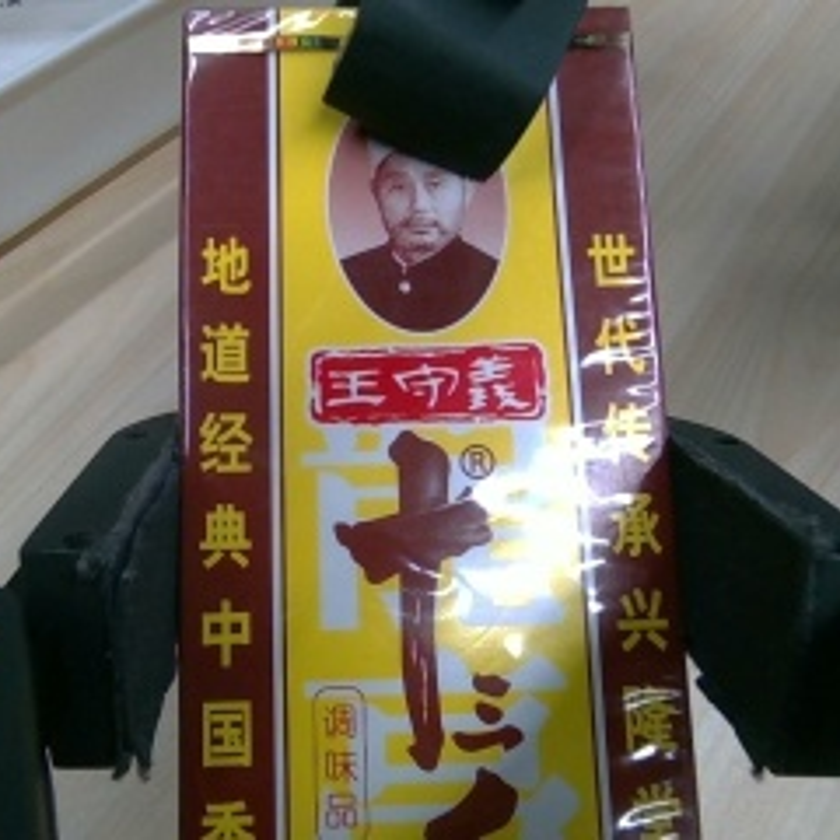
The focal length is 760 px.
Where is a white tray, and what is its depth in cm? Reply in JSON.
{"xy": [47, 75], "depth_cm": 17.6}
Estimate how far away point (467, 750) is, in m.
0.075
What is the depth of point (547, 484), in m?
0.080
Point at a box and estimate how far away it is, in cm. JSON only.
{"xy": [432, 691], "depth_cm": 7.5}
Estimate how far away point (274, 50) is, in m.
0.087
